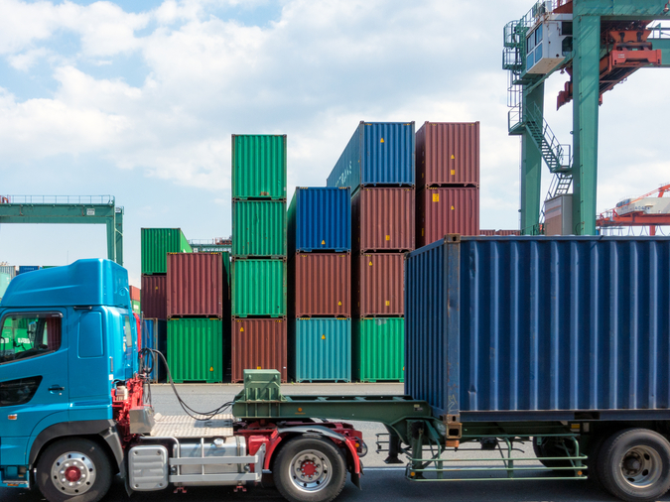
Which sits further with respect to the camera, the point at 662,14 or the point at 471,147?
the point at 662,14

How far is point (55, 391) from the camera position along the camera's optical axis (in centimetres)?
662

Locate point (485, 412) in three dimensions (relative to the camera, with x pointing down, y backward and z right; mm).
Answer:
(1880, -7115, 1746)

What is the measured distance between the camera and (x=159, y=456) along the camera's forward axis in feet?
22.3

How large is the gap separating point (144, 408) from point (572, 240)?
5.46m

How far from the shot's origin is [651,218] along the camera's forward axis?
177 ft

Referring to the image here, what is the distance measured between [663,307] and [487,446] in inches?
106

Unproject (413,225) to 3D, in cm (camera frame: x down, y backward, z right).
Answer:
(-92, -2196, 282)

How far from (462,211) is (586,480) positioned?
14.3 meters

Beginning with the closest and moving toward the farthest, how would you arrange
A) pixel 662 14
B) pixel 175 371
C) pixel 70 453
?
pixel 70 453, pixel 175 371, pixel 662 14

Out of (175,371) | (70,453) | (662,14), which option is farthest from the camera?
(662,14)

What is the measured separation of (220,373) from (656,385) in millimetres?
16590

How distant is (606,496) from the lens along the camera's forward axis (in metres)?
7.70

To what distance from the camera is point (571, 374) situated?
7.22 metres

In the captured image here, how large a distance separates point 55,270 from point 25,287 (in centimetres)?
40

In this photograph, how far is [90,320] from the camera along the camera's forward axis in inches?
265

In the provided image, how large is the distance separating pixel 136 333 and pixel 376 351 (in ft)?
47.8

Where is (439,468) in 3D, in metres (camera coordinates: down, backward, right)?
(2.60, -7.24, 1.23)

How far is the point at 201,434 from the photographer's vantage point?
7.04 m

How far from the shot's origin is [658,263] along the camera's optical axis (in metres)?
7.43

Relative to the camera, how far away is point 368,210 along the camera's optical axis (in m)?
21.6

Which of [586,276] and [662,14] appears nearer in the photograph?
[586,276]

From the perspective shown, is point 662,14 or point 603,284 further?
point 662,14
